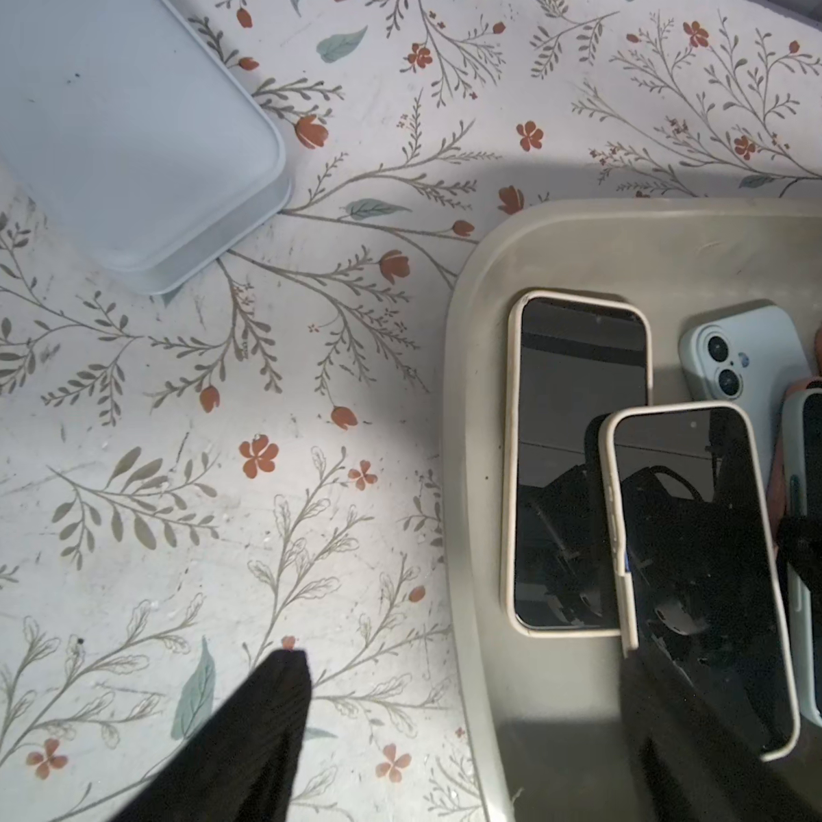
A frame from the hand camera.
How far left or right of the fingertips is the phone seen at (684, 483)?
right by 106 mm

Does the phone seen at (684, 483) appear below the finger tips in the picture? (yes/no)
no

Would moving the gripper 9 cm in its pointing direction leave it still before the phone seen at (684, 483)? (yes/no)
yes

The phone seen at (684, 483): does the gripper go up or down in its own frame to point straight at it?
down

